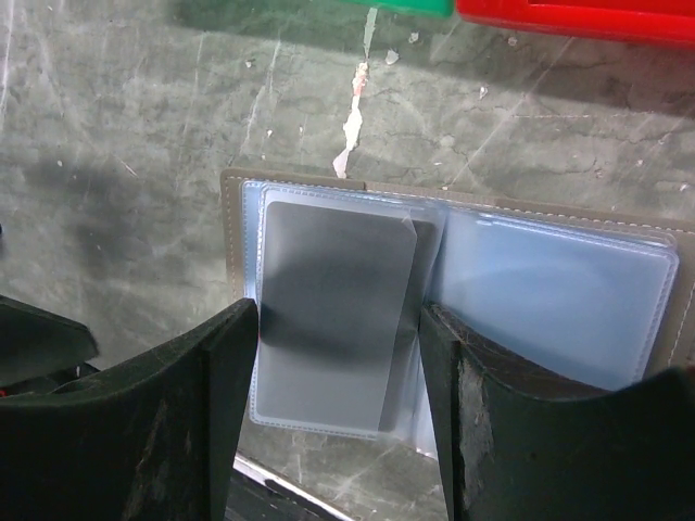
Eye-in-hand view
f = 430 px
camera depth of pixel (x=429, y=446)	6 inches
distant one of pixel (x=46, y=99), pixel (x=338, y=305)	pixel (x=46, y=99)
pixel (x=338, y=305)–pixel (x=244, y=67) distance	4 inches
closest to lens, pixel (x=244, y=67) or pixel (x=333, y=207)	pixel (x=333, y=207)
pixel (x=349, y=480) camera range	8 inches
